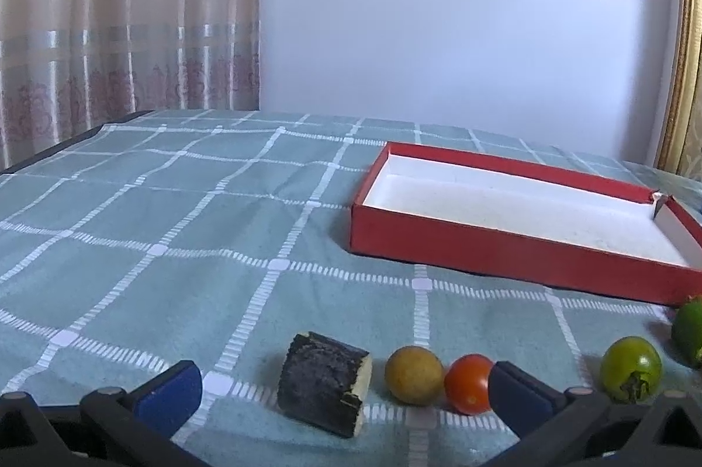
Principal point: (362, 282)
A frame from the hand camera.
What are the camera-frame x, y, z coordinates of the dark cut chunk, in cm? The axes are x right, y up, z backward.
Answer: (-0.8, -4.7, -14.9)
